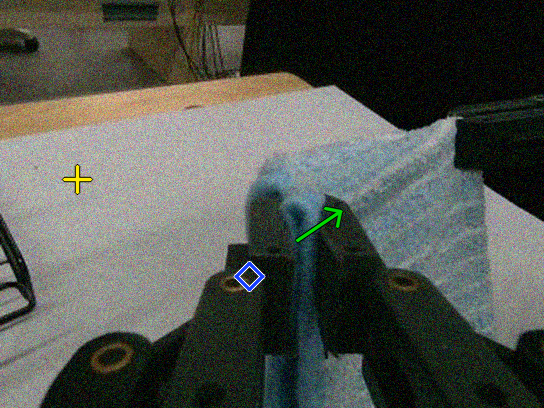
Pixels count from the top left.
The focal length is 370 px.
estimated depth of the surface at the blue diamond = 0.074 metres.
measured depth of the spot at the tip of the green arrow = 0.095 metres.
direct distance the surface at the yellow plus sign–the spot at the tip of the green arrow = 0.299 metres.
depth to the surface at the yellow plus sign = 0.323 metres.
